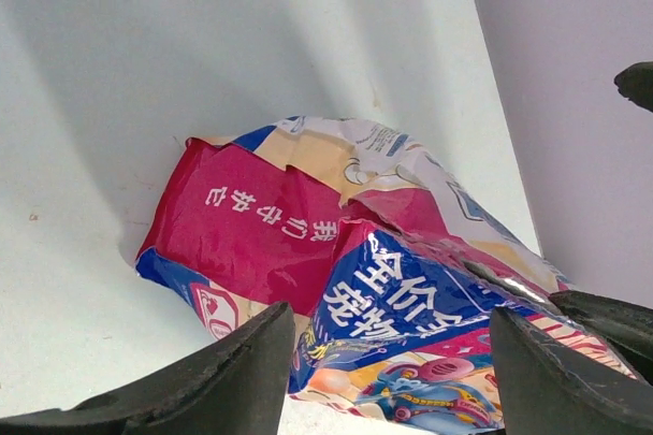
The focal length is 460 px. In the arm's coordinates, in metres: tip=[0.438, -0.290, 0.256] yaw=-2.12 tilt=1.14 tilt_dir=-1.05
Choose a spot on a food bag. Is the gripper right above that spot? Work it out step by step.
Food bag: pixel (317, 217)
Going straight down, the gripper lands at: (136, 295)
Gap right in the image ≈ 0.066 m
Gap up in the image ≈ 0.049 m
Image right, in the arm's axes = (cos(yaw), sin(yaw)) = (cos(-2.12), sin(-2.12)) = (-0.522, -0.853)
Image up, in the arm's axes = (-sin(yaw), cos(yaw)) = (0.853, -0.522)
Move = gap right × image right + gap up × image up = 0.066 × (-0.522, -0.853) + 0.049 × (0.853, -0.522) = (0.007, -0.082) m
Goal = tip + move = (0.438, -0.290) + (0.007, -0.082) = (0.445, -0.372) m
Length of the move = √(0.007² + (-0.082)²) = 0.082 m
Lined up (within 0.02 m)? 0.082 ≥ 0.02, so no
